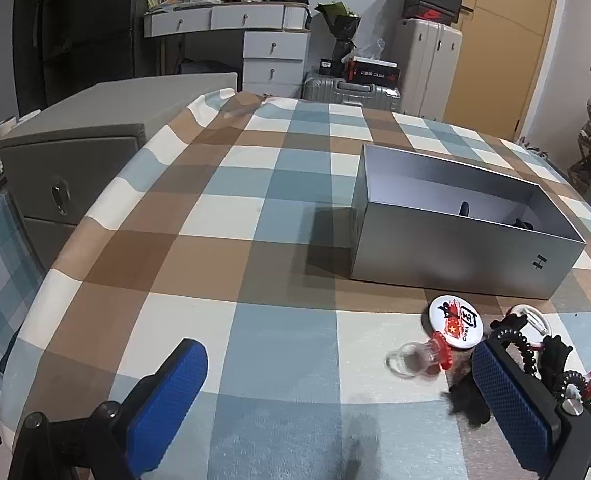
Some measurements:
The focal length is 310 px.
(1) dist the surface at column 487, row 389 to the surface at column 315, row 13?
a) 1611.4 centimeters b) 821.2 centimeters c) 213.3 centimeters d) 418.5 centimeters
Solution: c)
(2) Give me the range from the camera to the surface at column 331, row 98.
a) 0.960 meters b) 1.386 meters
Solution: b)
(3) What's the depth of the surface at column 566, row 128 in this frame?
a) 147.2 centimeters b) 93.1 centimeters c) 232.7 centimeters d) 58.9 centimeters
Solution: a)
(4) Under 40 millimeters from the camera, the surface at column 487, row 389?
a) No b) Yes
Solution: a)
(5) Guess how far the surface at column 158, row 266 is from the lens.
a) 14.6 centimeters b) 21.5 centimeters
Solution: b)
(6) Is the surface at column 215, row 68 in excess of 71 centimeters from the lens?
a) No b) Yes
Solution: b)
